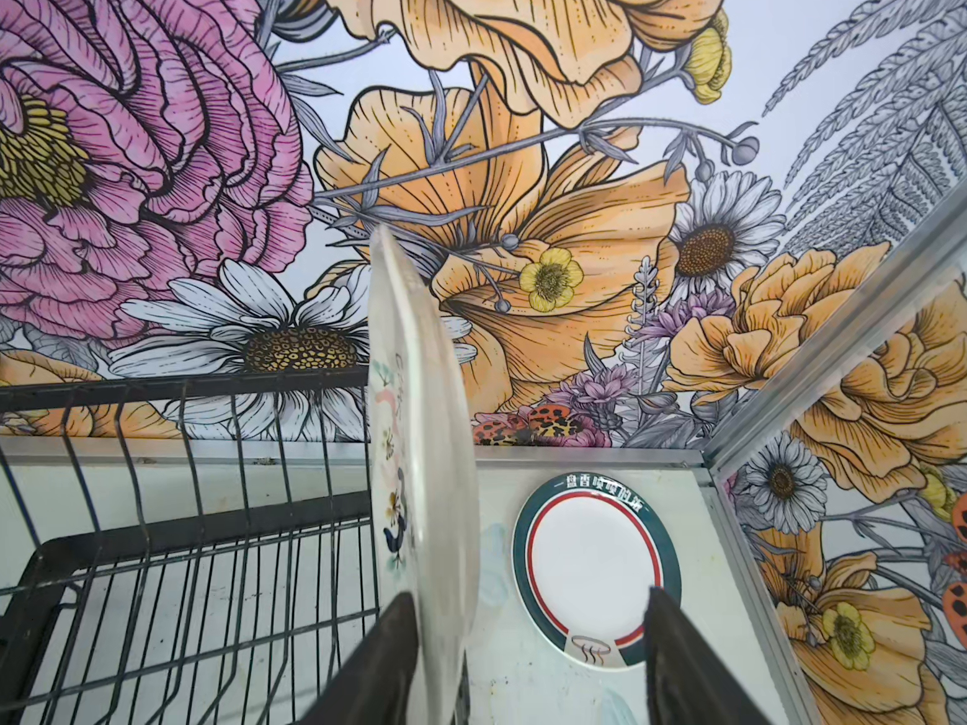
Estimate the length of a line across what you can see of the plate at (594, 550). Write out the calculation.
Actual size ≈ 19.1 cm
Opposite edges: (548, 640), (637, 494)
Apparent size = √((637 - 548)² + (640 - 494)²) = 171 px
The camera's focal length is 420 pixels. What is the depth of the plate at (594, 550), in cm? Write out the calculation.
Distance from the camera = focal length × actual size / apparent size = 420 × 19.1 / 171 = 46.9 cm
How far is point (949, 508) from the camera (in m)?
0.380
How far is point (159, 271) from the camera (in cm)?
32.8
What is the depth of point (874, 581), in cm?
43.9
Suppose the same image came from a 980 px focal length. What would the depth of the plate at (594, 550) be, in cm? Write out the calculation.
Distance from the camera = focal length × actual size / apparent size = 980 × 19.1 / 171 = 109.5 cm
